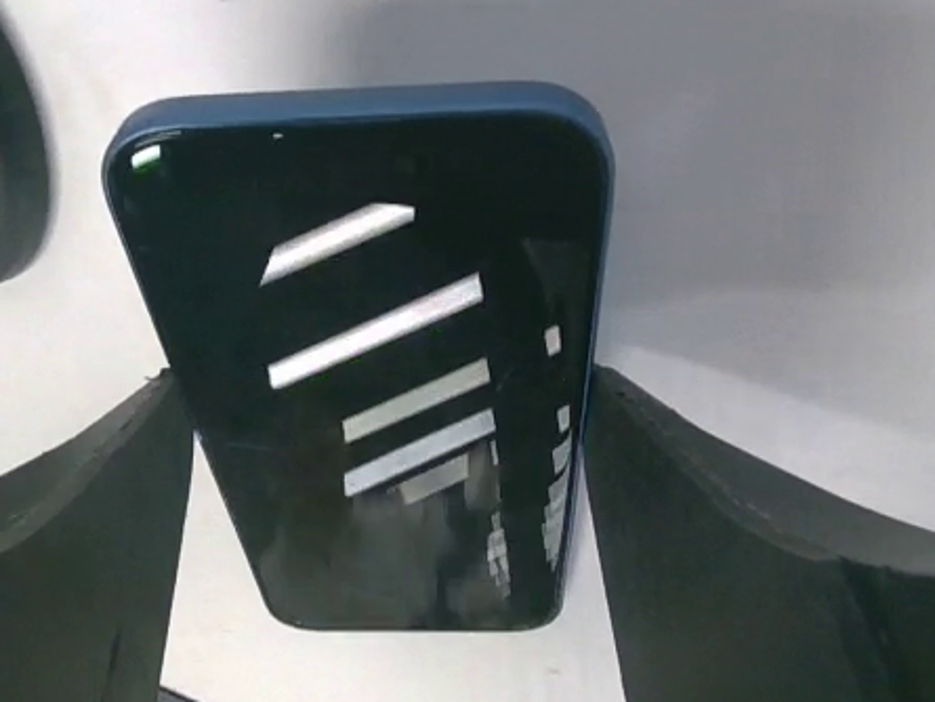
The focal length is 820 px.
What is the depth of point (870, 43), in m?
0.12
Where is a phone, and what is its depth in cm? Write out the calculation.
Pixel: (368, 267)
Edge pixels: (167, 356), (591, 356)
Size in pixels = 591 − 167 = 424 px
True size ≈ 6.8 cm
Distance = focal length × true size / size in pixels = 820 × 6.8 / 424 = 13.2 cm
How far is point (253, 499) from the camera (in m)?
0.15
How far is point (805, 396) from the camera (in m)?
0.15
